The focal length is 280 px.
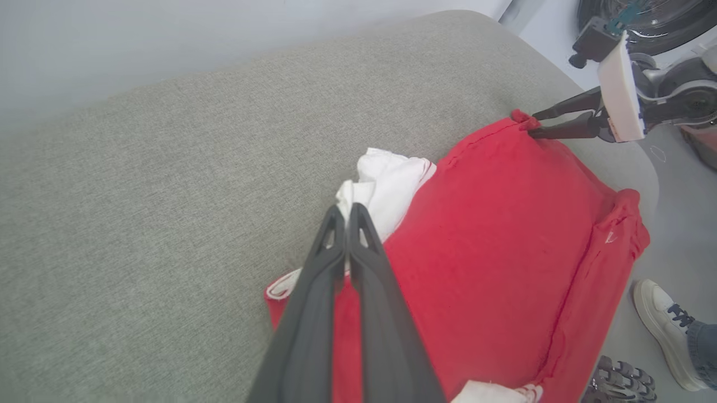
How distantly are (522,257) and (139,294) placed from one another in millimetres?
330

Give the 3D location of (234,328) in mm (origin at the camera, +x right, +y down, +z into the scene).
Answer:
(-86, 97, 187)

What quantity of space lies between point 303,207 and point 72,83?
42.3 centimetres

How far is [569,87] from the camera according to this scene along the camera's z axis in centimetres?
49.0

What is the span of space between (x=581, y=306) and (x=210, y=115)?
1.384 feet

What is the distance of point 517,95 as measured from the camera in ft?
1.370

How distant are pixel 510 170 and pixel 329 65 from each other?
26.2 cm

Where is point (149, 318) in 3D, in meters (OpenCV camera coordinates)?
(-0.141, 0.088, 0.178)

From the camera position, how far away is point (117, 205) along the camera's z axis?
212mm

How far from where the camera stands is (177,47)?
430 millimetres

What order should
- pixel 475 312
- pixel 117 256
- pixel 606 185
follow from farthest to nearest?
pixel 606 185 → pixel 475 312 → pixel 117 256

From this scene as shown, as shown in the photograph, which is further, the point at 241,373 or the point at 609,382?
the point at 609,382

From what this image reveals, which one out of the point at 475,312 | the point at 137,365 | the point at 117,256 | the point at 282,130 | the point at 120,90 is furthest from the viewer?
the point at 120,90

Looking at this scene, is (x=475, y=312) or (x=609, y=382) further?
(x=609, y=382)

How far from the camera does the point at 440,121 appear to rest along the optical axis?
0.339 m

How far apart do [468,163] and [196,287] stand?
0.286 meters

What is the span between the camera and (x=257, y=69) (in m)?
0.332

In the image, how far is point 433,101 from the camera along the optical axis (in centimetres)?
35.8

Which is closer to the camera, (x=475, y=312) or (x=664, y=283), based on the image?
(x=475, y=312)

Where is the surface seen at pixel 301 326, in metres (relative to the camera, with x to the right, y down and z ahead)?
(-0.013, 0.032, 0.063)

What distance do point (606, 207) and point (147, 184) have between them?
1.678ft

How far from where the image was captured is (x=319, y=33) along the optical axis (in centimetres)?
57.5

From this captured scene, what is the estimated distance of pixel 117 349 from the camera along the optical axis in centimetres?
16.6
